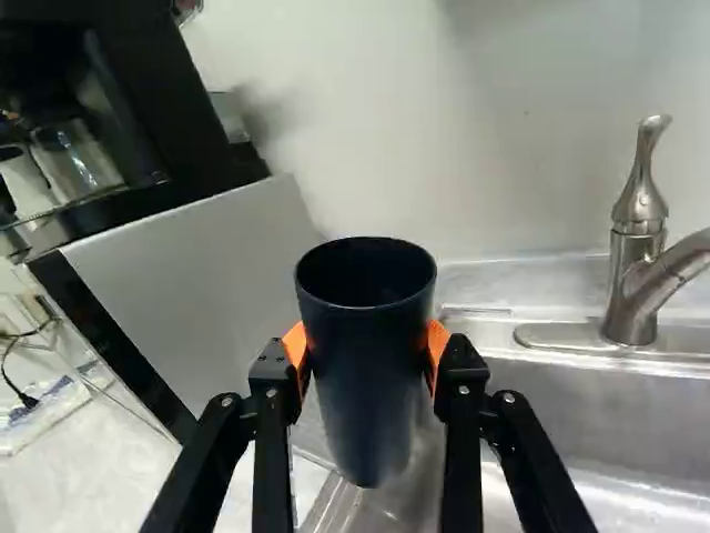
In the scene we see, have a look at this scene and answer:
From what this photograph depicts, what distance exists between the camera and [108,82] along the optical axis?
300mm

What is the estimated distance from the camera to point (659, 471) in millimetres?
334

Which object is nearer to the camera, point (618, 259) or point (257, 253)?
point (618, 259)

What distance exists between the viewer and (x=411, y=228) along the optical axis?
0.52m

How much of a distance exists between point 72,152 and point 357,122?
43.4 cm

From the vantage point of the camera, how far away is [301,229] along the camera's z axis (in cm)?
50.7

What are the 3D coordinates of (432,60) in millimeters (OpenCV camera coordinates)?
(97, -311, 375)

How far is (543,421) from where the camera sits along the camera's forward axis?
0.39 metres

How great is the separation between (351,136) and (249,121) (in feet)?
0.80

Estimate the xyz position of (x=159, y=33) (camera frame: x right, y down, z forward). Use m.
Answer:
(-0.268, -0.320, 0.334)

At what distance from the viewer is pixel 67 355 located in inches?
26.20

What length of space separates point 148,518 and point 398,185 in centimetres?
49.3

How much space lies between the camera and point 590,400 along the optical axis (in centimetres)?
34.8

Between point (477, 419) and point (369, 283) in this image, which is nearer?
point (477, 419)

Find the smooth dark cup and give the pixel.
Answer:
(366, 368)

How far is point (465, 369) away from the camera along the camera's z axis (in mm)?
121

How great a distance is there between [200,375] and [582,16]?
25.10 inches

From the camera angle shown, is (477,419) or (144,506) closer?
(477,419)
